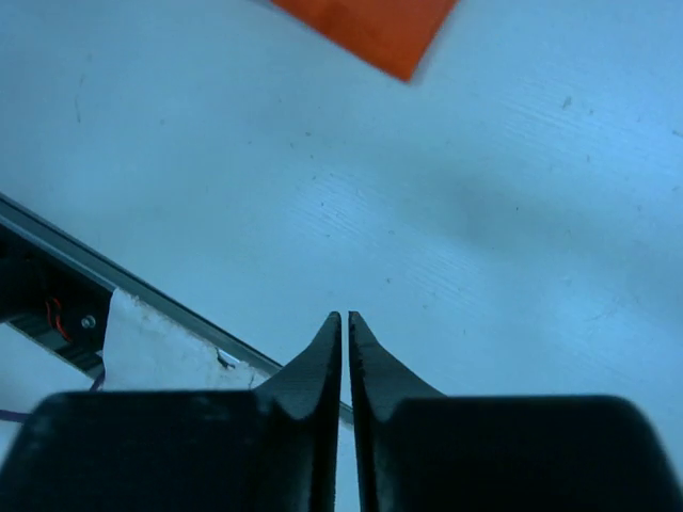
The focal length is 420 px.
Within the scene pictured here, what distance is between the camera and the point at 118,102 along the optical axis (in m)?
0.36

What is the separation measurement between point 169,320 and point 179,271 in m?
0.05

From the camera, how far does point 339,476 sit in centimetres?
35.6

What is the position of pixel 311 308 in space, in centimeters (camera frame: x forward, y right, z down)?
(33.8, -3.1, 3.7)

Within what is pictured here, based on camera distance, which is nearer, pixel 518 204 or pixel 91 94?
pixel 518 204

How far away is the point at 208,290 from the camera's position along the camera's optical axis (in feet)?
1.22

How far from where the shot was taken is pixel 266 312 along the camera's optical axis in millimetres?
354

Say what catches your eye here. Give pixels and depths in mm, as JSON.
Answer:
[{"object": "metal rail", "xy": [117, 272], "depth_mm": 404}, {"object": "orange shirt", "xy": [374, 30], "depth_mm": 270}]

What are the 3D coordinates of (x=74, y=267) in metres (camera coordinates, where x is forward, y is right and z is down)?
(0.414, -0.275, 0.004)

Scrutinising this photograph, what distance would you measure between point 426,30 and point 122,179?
0.944 ft

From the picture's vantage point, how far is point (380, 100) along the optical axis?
0.28 m

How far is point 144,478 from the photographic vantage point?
30 mm

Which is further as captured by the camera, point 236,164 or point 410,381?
point 236,164

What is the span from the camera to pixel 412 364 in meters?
0.32

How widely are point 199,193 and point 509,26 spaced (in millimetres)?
258

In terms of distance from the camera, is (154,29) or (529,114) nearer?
(529,114)

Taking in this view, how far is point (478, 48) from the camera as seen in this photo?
0.26 m

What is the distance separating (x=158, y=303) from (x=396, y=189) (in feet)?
0.82
